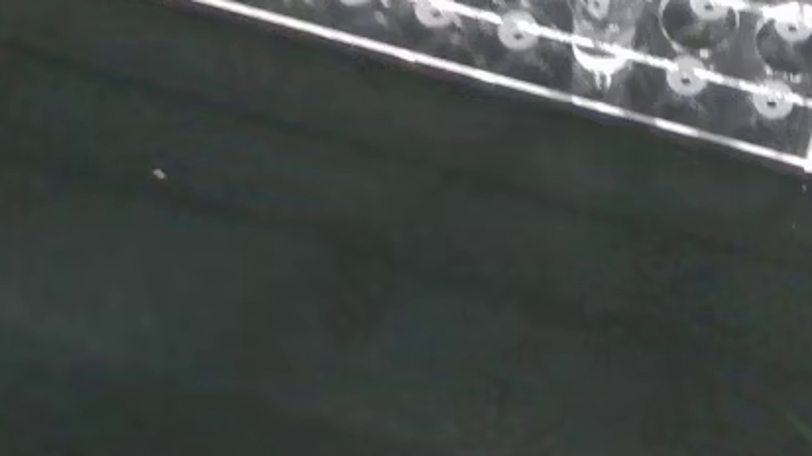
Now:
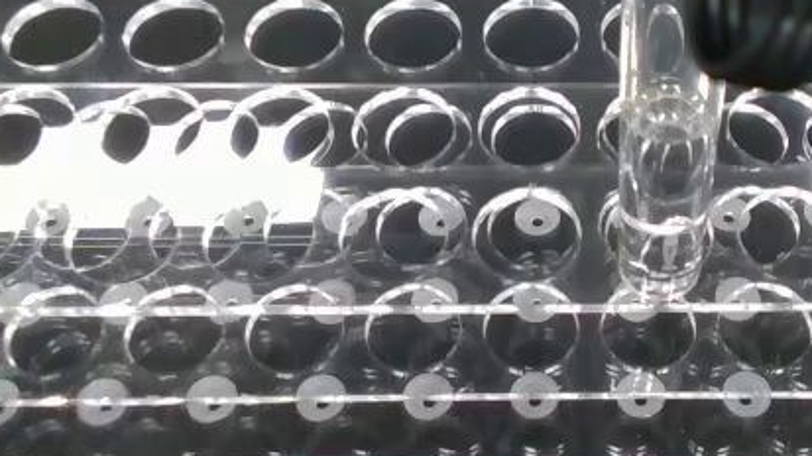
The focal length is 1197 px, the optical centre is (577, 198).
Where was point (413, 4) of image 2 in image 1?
out of view
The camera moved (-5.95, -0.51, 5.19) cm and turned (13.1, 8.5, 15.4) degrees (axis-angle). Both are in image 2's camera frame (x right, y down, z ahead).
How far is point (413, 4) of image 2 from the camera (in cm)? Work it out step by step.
Match in image 1: out of view, so can't triangulate
Estimated depth: about 36.1 cm
